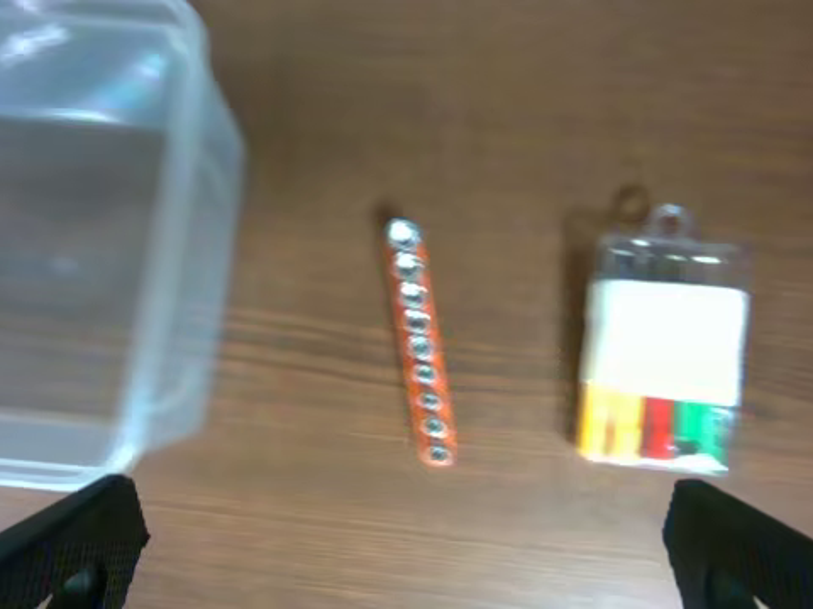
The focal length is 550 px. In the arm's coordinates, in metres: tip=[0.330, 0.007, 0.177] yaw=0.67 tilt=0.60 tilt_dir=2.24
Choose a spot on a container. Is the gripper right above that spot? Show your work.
Container: at (51, 141)
Going straight down, the gripper lands at: (399, 436)
Gap right in the picture ≈ -0.194 m
Gap up in the picture ≈ 0.159 m
Picture right, in the arm's axes = (cos(yaw), sin(yaw)) = (cos(0.67), sin(0.67)) = (0.784, 0.621)
Picture up, in the arm's axes = (-sin(yaw), cos(yaw)) = (-0.621, 0.784)
Move = gap right × picture right + gap up × picture up = -0.194 × (0.784, 0.621) + 0.159 × (-0.621, 0.784) = (-0.251, 0.004) m
Goal = tip + move = (0.330, 0.007) + (-0.251, 0.004) = (0.079, 0.011) m
Length of the move = √((-0.251)² + 0.004²) = 0.251 m
Lined up (within 0.02 m)? 0.251 ≥ 0.02, so no
